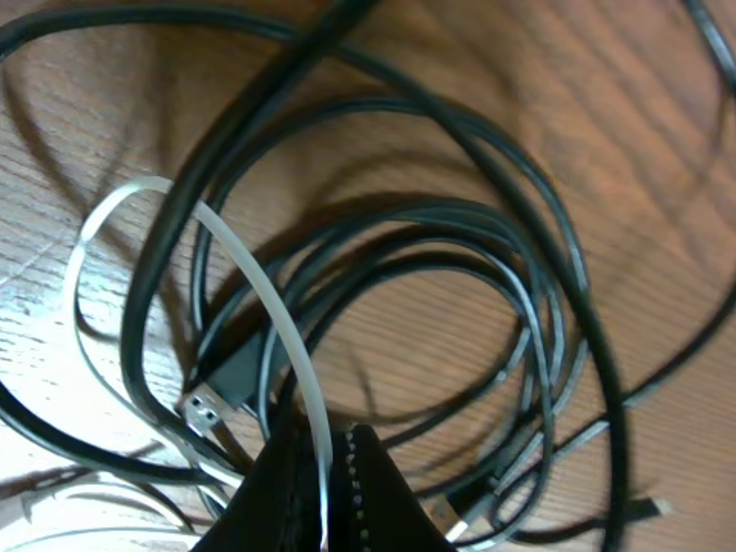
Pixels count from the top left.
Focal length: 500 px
1. Give me the depth of the small plug at column 203, row 407. Measure in inches.
5.7
2. Give me the depth of the point at column 542, row 276. Measure in inches.
7.5
3. Give me the depth of the point at column 98, row 324. Measure in inches.
5.4
4. Give me the depth of the point at column 170, row 528. Measure in inches.
6.7
5. Give me the depth of the point at column 45, row 376. Measure in inches.
5.3
6. Give me the depth of the point at column 457, row 132. Measure in inches.
6.1
7. Which is nearer to the camera, would you say: the point at column 572, row 216 or the point at column 275, row 358?
point at column 275, row 358
